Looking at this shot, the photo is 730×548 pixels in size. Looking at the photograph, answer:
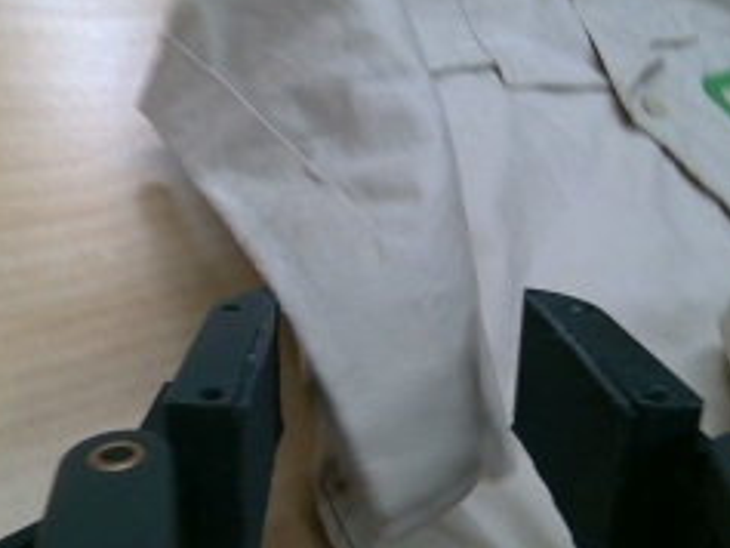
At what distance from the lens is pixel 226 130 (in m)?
0.148

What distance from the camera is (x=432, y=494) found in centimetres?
10.0

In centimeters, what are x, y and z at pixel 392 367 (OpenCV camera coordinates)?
(0.4, 1.5, 10.7)

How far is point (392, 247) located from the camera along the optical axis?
0.120 meters

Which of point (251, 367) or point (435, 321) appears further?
point (435, 321)

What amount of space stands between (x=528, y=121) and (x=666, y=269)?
0.070 meters

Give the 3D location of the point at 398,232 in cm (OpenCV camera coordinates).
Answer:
(0.6, -0.7, 12.3)

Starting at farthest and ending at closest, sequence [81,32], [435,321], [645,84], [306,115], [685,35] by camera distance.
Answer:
[685,35]
[645,84]
[81,32]
[306,115]
[435,321]

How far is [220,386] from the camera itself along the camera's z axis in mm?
75

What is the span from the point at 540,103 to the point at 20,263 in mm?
185

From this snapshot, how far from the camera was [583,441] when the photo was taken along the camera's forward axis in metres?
0.082

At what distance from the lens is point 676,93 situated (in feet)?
0.944

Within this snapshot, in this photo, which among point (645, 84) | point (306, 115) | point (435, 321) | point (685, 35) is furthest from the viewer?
point (685, 35)

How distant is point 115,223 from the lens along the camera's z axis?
0.525 feet

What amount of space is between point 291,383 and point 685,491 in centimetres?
8.0

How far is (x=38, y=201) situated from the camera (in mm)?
158

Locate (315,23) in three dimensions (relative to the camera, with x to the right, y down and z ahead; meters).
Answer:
(-0.011, -0.052, 0.142)

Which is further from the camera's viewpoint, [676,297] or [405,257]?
[676,297]

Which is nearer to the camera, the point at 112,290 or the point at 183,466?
the point at 183,466

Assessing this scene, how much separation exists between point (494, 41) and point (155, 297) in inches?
7.19

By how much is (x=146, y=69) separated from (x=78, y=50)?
0.79 inches

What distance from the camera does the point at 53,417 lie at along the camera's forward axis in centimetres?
12.5

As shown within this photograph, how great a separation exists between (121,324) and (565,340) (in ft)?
0.313
